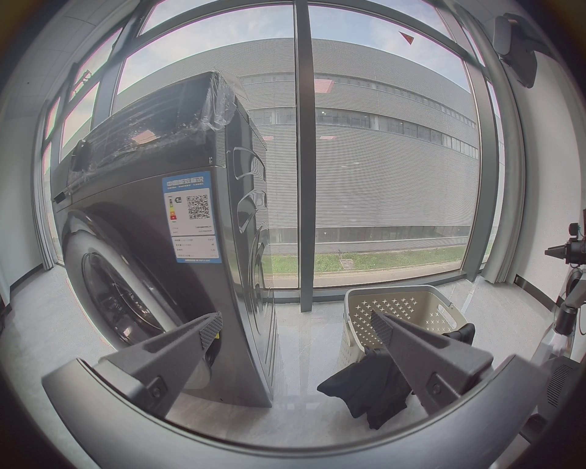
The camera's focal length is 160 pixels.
Which one is closer to the lens, the basket at pixel (403, 305) or the point at (276, 267), in this image?
the basket at pixel (403, 305)
Estimate how far from the lens the point at (230, 330) is. Give it in centimetres.
22.0 cm
Estimate depth: the point at (239, 131). Give it in centimetres.
21.0 cm
